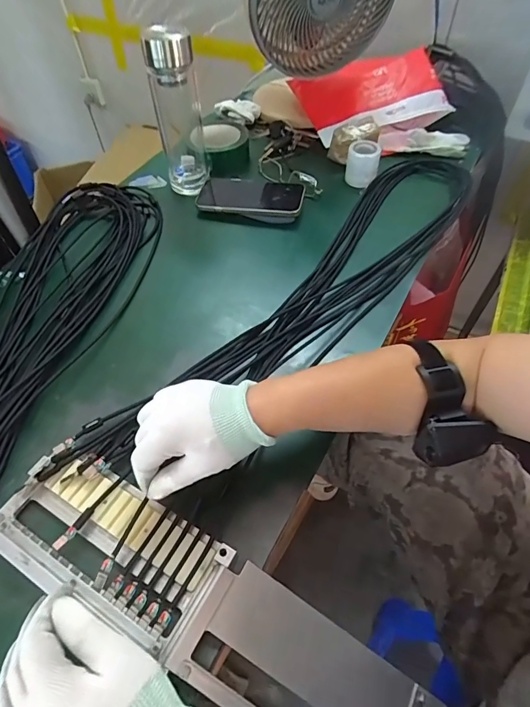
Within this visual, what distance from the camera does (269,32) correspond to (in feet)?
2.13

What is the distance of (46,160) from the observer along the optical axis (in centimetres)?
225.2

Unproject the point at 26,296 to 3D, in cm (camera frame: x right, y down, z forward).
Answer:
(-30.6, -7.2, 52.1)

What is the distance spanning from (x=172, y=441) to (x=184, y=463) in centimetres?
2.5

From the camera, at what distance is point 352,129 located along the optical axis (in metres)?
0.65

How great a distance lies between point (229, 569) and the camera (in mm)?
323

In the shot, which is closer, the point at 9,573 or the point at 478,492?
the point at 9,573

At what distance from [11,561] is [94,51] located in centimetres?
162.6

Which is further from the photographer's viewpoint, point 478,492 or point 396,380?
point 478,492

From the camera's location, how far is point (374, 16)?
0.68m

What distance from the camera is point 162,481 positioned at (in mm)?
332

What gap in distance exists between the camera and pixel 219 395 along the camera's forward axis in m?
0.34

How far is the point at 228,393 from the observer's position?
33.7 centimetres

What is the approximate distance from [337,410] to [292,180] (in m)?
0.46

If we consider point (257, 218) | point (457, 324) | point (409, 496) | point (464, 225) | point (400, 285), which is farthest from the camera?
point (457, 324)

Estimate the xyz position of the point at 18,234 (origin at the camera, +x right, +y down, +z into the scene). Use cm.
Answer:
(-34.8, -16.8, 57.4)

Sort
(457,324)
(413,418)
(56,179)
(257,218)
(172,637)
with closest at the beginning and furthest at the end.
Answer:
(172,637)
(413,418)
(257,218)
(457,324)
(56,179)

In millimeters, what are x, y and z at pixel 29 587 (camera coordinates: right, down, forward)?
(-186, 184, 320)

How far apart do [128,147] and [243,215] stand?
1215 millimetres

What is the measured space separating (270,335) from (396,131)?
495 millimetres

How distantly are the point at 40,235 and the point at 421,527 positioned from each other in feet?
2.06

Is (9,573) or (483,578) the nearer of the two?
(9,573)

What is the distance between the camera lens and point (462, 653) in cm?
41.3
